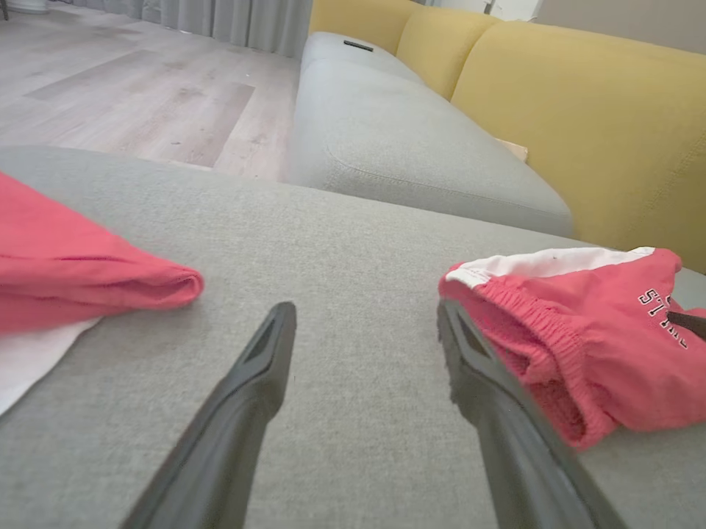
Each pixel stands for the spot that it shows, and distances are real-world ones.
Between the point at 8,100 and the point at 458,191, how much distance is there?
160.5cm

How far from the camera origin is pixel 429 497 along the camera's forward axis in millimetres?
162

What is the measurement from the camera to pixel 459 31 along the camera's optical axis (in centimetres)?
159.9

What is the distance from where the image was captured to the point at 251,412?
0.072 m

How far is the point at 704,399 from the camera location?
0.673ft

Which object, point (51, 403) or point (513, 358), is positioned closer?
point (51, 403)

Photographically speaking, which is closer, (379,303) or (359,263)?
(379,303)

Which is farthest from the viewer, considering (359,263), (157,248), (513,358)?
(359,263)

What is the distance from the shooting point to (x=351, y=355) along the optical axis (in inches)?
8.45

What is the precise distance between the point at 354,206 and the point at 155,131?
49.86 inches

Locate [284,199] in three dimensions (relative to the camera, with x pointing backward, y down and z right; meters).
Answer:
(-0.369, -0.066, -0.068)

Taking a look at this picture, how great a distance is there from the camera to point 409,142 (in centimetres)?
71.0

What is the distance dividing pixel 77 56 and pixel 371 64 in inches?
61.28

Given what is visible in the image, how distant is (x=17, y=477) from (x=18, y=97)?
5.679 feet

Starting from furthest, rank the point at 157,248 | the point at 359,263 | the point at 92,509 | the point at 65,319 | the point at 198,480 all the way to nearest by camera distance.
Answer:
1. the point at 359,263
2. the point at 157,248
3. the point at 65,319
4. the point at 92,509
5. the point at 198,480

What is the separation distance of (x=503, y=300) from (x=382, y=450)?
0.108m

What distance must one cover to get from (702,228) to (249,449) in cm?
93.9

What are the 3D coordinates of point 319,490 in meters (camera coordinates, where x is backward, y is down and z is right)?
(-0.155, 0.101, -0.015)

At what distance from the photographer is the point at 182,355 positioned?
189 millimetres

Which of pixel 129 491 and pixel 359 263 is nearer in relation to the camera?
pixel 129 491

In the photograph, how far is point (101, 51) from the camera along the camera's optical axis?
2.023 meters

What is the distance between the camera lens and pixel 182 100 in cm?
169.0

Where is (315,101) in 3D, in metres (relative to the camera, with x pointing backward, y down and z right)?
(-0.944, -0.420, -0.097)
